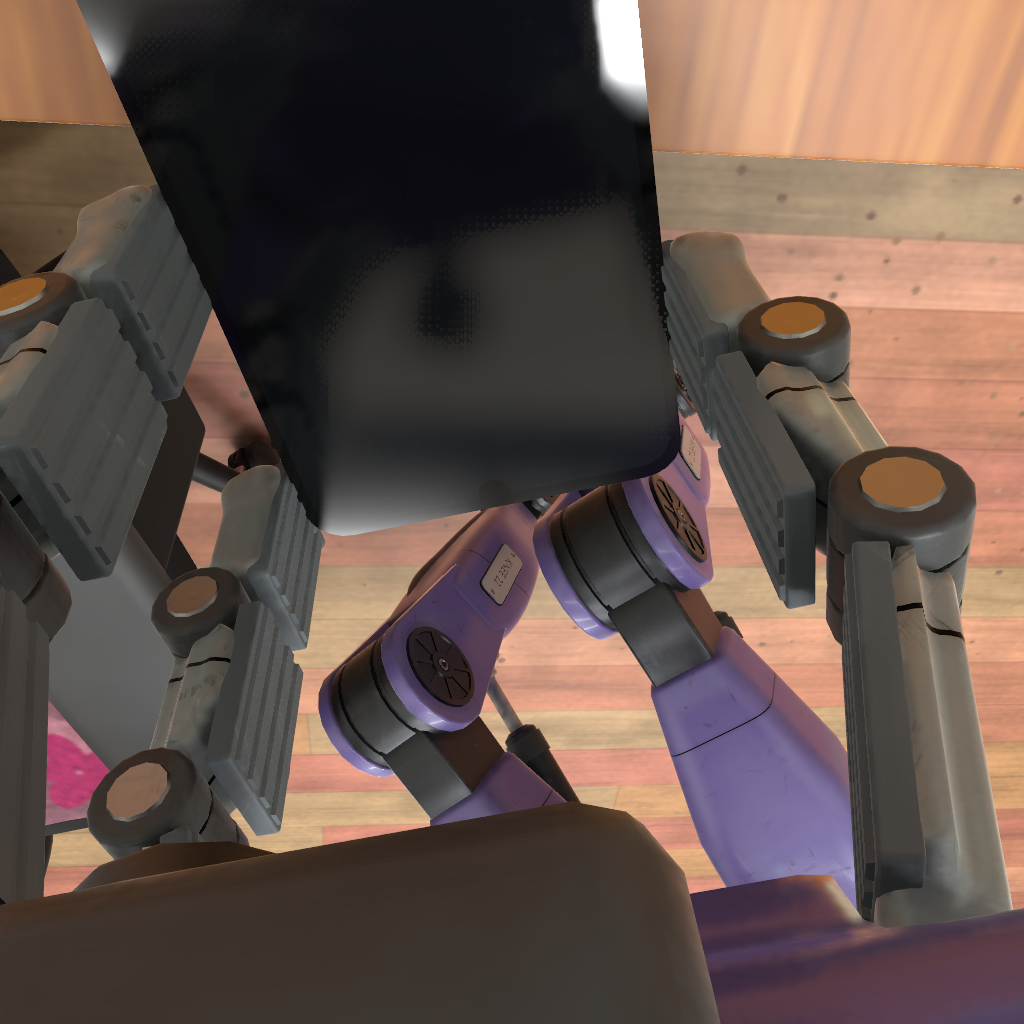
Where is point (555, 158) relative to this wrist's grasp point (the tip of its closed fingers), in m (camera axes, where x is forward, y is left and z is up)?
(-0.010, -0.015, 0.034)

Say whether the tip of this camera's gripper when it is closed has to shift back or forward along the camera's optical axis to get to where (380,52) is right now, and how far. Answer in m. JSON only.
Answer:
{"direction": "back", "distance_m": 0.021}

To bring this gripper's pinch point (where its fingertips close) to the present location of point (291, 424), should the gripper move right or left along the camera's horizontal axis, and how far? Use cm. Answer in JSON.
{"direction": "left", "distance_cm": 3.0}

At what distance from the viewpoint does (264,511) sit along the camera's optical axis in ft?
0.555

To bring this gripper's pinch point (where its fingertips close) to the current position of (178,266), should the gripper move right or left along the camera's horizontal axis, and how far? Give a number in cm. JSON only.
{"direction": "left", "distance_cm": 4.1}

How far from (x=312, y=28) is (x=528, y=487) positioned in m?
0.085

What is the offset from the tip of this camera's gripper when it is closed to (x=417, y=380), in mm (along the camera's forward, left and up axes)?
(13, 8, 5)

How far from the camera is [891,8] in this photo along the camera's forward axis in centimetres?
16.5

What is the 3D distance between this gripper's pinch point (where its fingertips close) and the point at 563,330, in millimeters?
23

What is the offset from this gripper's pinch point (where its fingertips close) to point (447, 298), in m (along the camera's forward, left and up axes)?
(0.003, 0.002, 0.017)

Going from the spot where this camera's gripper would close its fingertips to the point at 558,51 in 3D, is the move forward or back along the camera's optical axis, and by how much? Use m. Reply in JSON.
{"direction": "back", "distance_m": 0.020}

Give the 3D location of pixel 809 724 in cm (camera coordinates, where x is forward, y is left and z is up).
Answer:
(64.0, -19.6, -14.0)

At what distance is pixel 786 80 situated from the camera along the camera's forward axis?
0.563 feet

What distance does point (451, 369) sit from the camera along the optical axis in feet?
0.540

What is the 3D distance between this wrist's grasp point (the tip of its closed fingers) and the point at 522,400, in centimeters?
2.0

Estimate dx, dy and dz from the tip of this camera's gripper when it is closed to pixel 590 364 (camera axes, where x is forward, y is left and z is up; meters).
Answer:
(0.013, -0.022, 0.008)

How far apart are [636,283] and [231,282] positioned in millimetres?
64

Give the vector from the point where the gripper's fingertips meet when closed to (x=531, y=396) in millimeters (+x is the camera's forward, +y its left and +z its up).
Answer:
(16, -12, 2)

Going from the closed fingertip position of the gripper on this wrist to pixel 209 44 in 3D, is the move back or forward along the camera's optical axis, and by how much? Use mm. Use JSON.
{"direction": "back", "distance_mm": 24}

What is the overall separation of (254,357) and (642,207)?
0.220 feet
